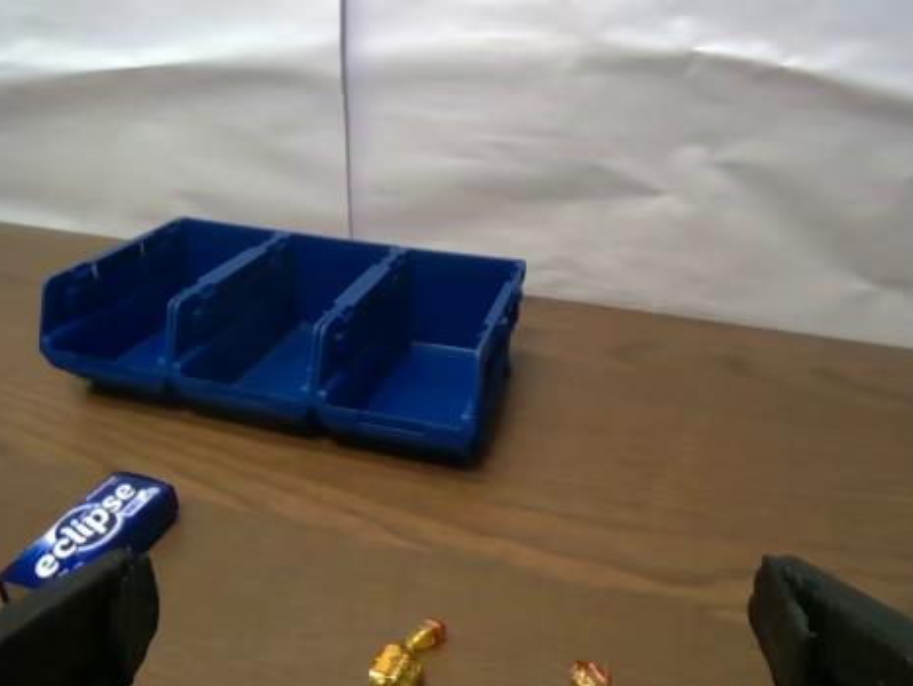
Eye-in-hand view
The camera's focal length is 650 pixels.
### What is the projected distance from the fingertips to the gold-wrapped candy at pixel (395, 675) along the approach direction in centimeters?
9.7

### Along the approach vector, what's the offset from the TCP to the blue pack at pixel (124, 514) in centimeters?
16.2

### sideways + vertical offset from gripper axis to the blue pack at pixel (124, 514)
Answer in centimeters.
left by 16.6 and down by 13.9

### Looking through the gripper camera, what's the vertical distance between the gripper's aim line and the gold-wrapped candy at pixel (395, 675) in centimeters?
down by 16.5

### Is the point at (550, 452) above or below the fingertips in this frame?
above

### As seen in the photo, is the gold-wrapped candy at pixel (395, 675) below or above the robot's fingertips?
below

